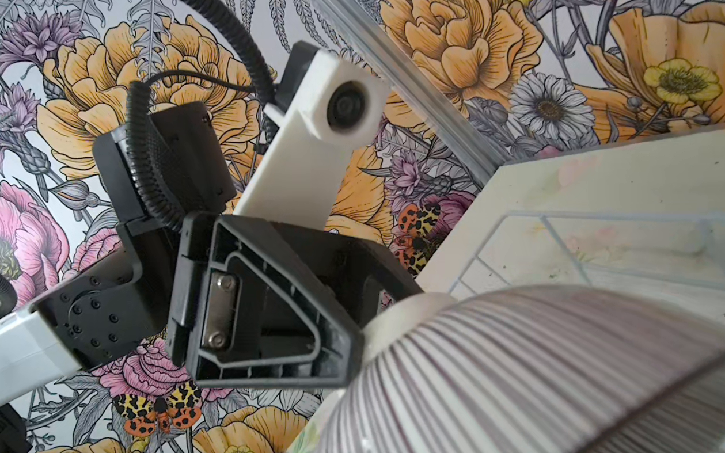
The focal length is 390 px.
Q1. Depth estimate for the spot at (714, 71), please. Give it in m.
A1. Approximately 0.417 meters

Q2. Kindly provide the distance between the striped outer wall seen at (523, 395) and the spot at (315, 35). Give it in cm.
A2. Approximately 74.1 centimeters

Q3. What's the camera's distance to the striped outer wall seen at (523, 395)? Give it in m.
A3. Approximately 0.062 meters

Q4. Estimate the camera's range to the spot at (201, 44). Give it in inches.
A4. Approximately 25.7 inches

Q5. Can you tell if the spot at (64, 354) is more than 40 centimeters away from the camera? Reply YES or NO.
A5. NO

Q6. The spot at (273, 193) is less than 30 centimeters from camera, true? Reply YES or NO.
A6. YES

